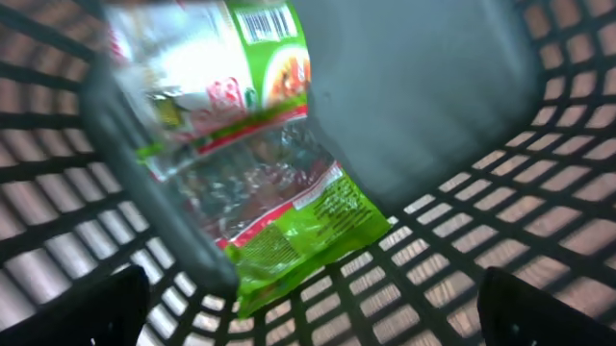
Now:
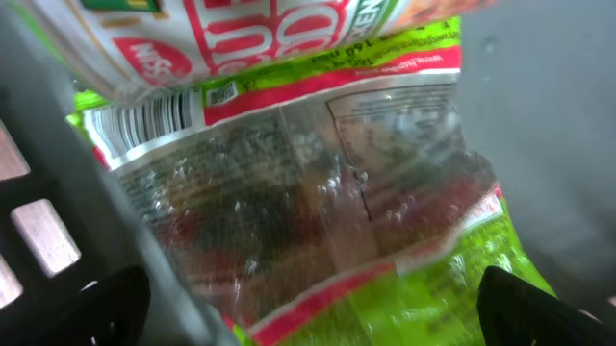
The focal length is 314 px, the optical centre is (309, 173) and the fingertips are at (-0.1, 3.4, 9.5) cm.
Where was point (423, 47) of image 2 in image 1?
[286, 108]
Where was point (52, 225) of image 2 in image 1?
[134, 213]
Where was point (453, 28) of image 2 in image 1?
[299, 98]
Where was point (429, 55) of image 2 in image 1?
[292, 111]
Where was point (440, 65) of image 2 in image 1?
[297, 115]
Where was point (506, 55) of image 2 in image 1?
[335, 100]
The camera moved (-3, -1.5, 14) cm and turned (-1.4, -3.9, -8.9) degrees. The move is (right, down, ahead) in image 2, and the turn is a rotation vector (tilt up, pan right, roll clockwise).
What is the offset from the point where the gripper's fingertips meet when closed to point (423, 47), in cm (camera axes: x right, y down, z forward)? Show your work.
Same point in image 1: (286, 108)
Lens distortion: small
Without the rotation = (286, 108) rotated by (1.4, 3.9, 8.9) degrees = (318, 99)
Disparity in x = 318 - 423 = -105 px
Pixels from centre = 318 - 309 = 9 px
Depth = (focal length * move right - pixels from centre * move ahead) / disparity = (314 * (-3) - 9 * 14) / (-105) = (-942 - 126) / (-105) = -1068 / (-105) = 10.2 cm
Right of the camera = (x - centre x) * depth / focal length = (423 - 309) * 10.2 / 314 = 3.7 cm
Down from the camera = (y - centre y) * depth / focal length = (47 - 173) * 10.2 / 314 = -4.1 cm
From the fingertips = (right, down, depth) - fingertips = (3.7, -4.1, 10.2) - (-0.1, 3.4, 9.5) = (3.8, -7.5, 0.7) cm
Would the fingertips close on that exact spot? no
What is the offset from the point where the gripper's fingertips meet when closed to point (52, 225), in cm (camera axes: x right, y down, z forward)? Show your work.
Same point in image 1: (134, 213)
Lens distortion: small
Without the rotation = (134, 213) rotated by (1.4, 3.9, 8.9) degrees = (158, 179)
Disparity in x = 158 - 52 = 106 px
Pixels from centre = 158 - 309 = -151 px
Depth = (focal length * move right - pixels from centre * move ahead) / disparity = (314 * (-3) - (-151) * 14) / 106 = (-942 - (-2114)) / 106 = 1172 / 106 = 11.1 cm
Right of the camera = (x - centre x) * depth / focal length = (52 - 309) * 11.1 / 314 = -9.1 cm
Down from the camera = (y - centre y) * depth / focal length = (225 - 173) * 11.1 / 314 = 1.8 cm
From the fingertips = (right, down, depth) - fingertips = (-9.1, 1.8, 11.1) - (-0.1, 3.4, 9.5) = (-9.0, -1.6, 1.6) cm
Would the fingertips close on that exact spot? no
